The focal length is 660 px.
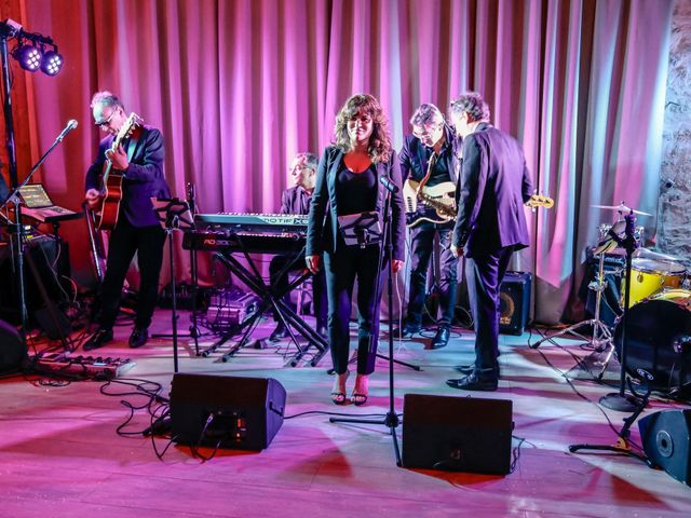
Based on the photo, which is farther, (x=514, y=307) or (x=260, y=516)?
(x=514, y=307)

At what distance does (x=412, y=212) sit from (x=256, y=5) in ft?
7.39

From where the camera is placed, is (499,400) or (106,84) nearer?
(499,400)

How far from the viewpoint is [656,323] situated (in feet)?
11.9

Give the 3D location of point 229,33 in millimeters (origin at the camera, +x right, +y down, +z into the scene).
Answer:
(-973, -1887, 5516)

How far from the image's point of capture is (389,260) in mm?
3139

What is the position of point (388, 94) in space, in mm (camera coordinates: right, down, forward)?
(334, -1291, 5160)

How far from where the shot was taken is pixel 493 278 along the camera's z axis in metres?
3.59

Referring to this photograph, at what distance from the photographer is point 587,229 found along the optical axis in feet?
16.4

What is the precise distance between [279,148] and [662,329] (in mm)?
3264

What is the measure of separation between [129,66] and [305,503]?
438 centimetres

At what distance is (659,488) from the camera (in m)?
2.63

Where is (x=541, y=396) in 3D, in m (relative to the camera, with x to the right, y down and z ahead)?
(1.09, 0.76, 3.65)

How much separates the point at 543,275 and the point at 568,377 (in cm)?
127

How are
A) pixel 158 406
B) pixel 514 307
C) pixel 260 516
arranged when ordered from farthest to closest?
pixel 514 307
pixel 158 406
pixel 260 516

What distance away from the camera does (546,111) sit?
4.90m

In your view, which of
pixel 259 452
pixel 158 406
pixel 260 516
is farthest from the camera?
pixel 158 406

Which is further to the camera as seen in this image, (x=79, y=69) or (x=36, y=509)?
(x=79, y=69)

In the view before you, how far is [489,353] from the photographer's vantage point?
3.67m

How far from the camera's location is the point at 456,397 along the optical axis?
2736 millimetres

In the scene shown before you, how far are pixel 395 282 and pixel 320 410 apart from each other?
180cm

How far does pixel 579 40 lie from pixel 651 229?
4.86 ft

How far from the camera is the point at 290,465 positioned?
9.25ft
